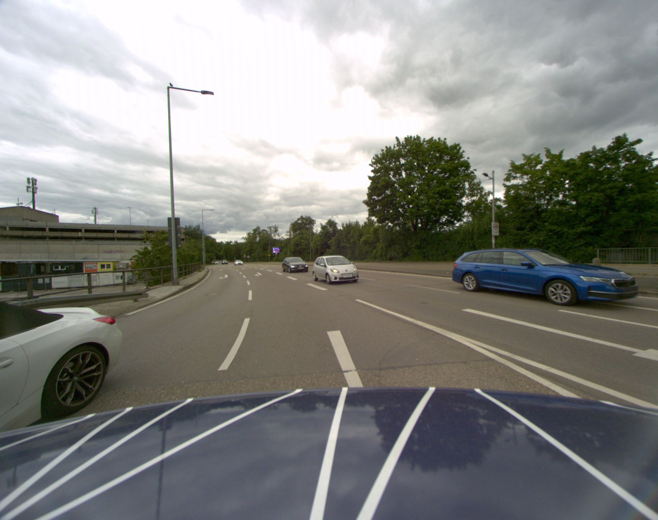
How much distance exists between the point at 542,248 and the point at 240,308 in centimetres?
2310

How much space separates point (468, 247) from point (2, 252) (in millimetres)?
116000

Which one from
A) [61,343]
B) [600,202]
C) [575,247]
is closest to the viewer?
[61,343]

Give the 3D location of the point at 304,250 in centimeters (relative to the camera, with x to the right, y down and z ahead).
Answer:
(-640, -262, 7048)

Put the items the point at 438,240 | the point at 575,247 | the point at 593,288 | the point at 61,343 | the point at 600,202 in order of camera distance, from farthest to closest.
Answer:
the point at 438,240 → the point at 600,202 → the point at 575,247 → the point at 593,288 → the point at 61,343

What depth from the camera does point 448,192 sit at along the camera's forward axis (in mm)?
26031

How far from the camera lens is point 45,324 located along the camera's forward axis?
11.7 ft

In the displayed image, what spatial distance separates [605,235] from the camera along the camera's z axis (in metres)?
17.0

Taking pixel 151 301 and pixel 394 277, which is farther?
pixel 394 277

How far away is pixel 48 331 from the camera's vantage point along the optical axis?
3.08m

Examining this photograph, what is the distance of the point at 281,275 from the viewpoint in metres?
22.5

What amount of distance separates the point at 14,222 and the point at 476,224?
123 meters

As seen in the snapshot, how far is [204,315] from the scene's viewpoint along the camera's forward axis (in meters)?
7.88

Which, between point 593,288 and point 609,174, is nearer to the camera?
point 593,288

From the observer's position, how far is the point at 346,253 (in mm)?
47637

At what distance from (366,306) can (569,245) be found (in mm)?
19841

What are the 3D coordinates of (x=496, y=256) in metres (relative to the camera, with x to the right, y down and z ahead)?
(5.23, -0.11, 7.70)

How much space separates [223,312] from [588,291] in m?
9.71

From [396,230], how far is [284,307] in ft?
102

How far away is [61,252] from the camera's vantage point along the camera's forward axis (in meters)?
82.4

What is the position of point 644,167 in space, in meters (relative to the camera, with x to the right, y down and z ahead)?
(19.67, -5.75, 14.77)

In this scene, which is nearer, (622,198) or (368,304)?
(368,304)

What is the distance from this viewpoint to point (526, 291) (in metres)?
6.61
